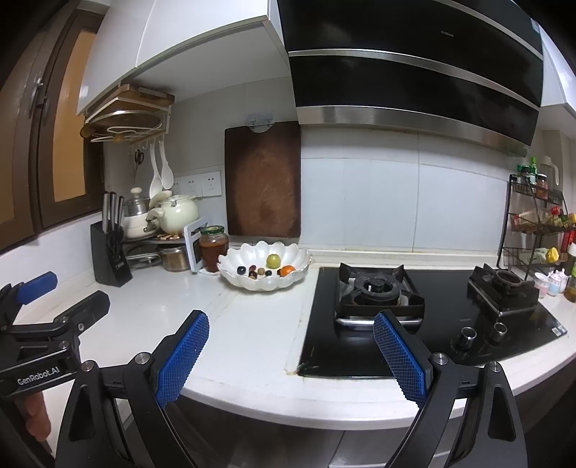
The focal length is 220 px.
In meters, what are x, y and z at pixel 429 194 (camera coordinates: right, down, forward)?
(0.473, -0.181, 0.638)

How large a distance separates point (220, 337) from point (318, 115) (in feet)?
2.011

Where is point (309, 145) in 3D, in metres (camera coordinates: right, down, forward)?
(0.058, -0.333, 0.670)

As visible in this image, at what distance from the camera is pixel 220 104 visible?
26.23 inches

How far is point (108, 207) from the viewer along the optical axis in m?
0.516

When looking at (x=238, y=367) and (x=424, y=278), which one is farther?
(x=424, y=278)

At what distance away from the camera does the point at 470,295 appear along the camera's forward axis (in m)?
0.479

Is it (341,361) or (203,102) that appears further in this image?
(203,102)

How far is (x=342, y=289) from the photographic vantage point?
1.864ft

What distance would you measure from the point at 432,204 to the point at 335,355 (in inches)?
23.86

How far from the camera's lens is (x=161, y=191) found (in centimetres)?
71.5

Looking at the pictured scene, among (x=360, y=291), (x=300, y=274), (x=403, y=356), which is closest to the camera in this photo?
(x=403, y=356)

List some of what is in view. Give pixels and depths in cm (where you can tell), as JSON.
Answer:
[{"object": "green round fruit", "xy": [273, 260], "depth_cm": 71.1}, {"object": "orange fruit", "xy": [287, 270]}, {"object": "spice rack", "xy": [536, 223]}, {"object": "white petal-shaped bowl", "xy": [265, 283], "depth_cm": 54.4}, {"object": "black gas stove", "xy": [414, 310], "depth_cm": 41.0}]

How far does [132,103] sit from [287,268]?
2.402ft

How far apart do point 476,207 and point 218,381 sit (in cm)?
94.3

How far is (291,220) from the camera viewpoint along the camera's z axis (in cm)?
73.2

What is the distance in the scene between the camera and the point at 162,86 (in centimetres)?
48.7

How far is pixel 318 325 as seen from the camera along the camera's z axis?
0.447 m
